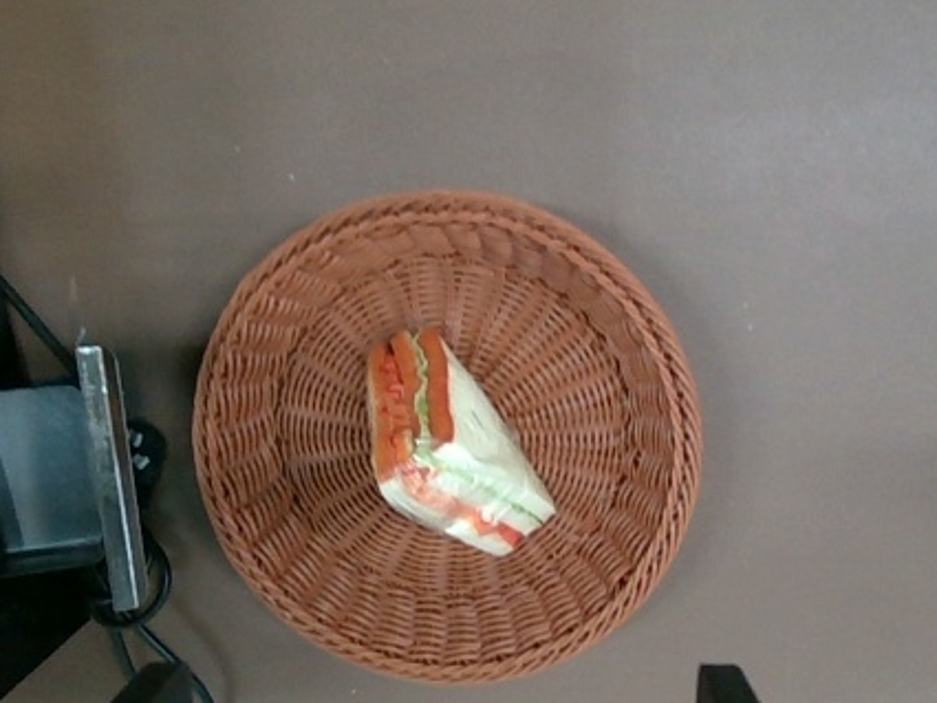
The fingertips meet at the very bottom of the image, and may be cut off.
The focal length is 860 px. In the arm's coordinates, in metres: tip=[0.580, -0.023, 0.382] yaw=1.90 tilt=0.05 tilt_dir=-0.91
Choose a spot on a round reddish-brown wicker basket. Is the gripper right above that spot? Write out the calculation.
Round reddish-brown wicker basket: pixel (311, 499)
Going straight down, the gripper lands at: (518, 380)
Error right in the picture ~ -0.132 m
Error up in the picture ~ -0.077 m
Picture right, in the arm's axes = (cos(yaw), sin(yaw)) = (cos(1.90), sin(1.90)) = (-0.323, 0.946)
Picture up, in the arm's axes = (-sin(yaw), cos(yaw)) = (-0.946, -0.323)
Move = error right * picture right + error up * picture up = -0.132 * (-0.323, 0.946) + (-0.077) * (-0.946, -0.323) = (0.115, -0.100) m
Target = tip + move = (0.580, -0.023) + (0.115, -0.100) = (0.695, -0.123) m
Length of the move = sqrt(0.115**2 + (-0.100)**2) = 0.152 m
Lined up (within 0.02 m)? 0.152 >= 0.02, so no
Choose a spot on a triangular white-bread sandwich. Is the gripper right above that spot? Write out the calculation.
Triangular white-bread sandwich: pixel (455, 444)
Going straight down, the gripper lands at: (518, 380)
Error right in the picture ~ -0.026 m
Error up in the picture ~ -0.012 m
Picture right, in the arm's axes = (cos(yaw), sin(yaw)) = (cos(1.90), sin(1.90)) = (-0.323, 0.946)
Picture up, in the arm's axes = (-sin(yaw), cos(yaw)) = (-0.946, -0.323)
Move = error right * picture right + error up * picture up = -0.026 * (-0.323, 0.946) + (-0.012) * (-0.946, -0.323) = (0.020, -0.021) m
Target = tip + move = (0.580, -0.023) + (0.020, -0.021) = (0.600, -0.044) m
Length of the move = sqrt(0.020**2 + (-0.021)**2) = 0.029 m
Lined up (within 0.02 m)? 0.029 >= 0.02, so no
